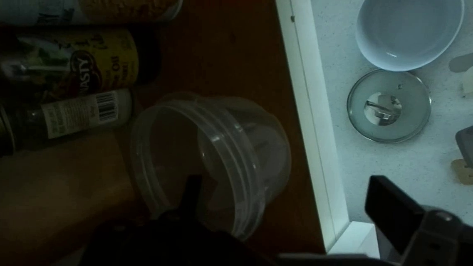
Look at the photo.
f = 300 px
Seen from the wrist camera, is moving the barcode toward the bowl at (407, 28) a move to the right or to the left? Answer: right
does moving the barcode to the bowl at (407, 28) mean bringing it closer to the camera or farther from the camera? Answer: farther
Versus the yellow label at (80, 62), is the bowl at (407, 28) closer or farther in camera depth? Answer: farther
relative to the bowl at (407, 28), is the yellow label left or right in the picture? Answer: left
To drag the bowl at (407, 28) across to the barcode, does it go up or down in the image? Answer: down
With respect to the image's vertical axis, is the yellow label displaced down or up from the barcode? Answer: up
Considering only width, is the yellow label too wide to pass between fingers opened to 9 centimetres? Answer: nope
